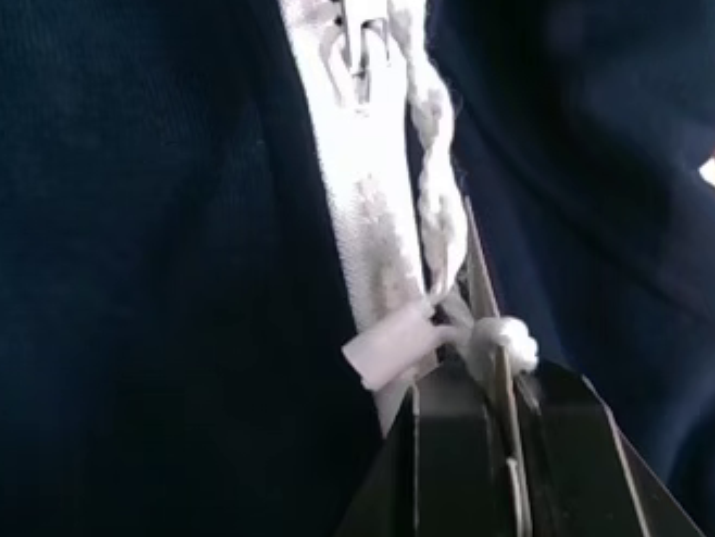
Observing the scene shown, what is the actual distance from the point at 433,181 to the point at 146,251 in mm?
34

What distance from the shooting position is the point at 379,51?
0.099 meters

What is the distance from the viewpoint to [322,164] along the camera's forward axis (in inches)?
3.79

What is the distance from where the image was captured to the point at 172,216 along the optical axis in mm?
103

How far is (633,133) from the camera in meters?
0.152

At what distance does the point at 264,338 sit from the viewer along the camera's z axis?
0.103 metres

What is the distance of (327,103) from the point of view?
9.6cm

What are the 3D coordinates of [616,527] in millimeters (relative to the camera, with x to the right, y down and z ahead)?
(20, 20, 65)

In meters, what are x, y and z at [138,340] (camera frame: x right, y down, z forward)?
(-0.024, 0.008, 0.097)

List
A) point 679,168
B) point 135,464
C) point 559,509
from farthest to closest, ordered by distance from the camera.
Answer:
point 679,168 → point 135,464 → point 559,509

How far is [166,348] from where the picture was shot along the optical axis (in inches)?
3.87

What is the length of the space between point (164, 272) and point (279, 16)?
0.109ft

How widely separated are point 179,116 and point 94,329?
29 millimetres

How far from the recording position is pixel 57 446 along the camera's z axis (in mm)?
89

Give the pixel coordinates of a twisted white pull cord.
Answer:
(433, 157)

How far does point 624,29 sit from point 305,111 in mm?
75

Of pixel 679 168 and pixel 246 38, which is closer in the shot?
pixel 246 38

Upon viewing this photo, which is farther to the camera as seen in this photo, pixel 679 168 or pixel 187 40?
pixel 679 168
